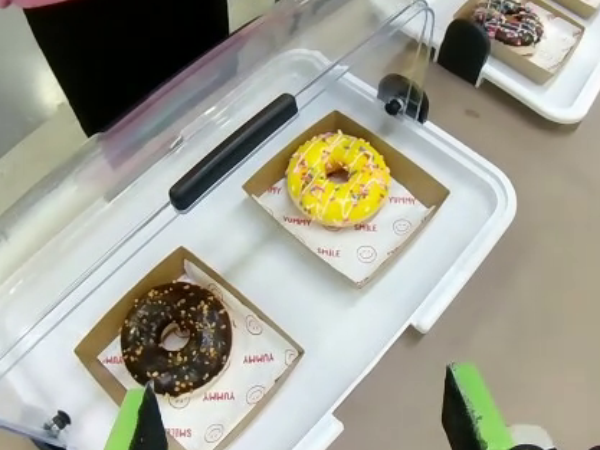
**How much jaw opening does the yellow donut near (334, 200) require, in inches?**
3.6 inches

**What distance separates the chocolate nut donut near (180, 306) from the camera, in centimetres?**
40.8 centimetres

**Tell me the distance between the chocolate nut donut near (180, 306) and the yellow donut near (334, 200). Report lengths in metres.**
0.160 metres

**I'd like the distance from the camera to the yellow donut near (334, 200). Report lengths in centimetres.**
45.2 centimetres

